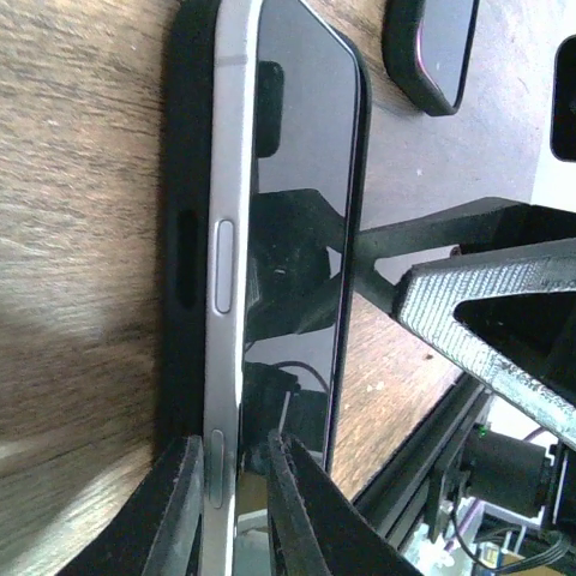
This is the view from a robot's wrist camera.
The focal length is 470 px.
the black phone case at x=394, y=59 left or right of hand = right
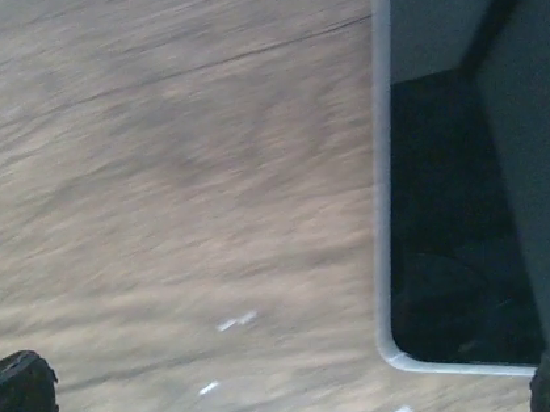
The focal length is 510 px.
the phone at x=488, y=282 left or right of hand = right
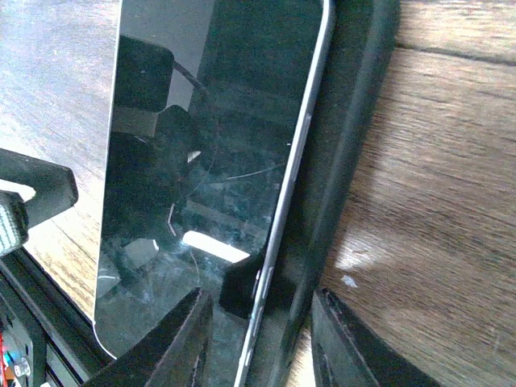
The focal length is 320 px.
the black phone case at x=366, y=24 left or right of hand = right
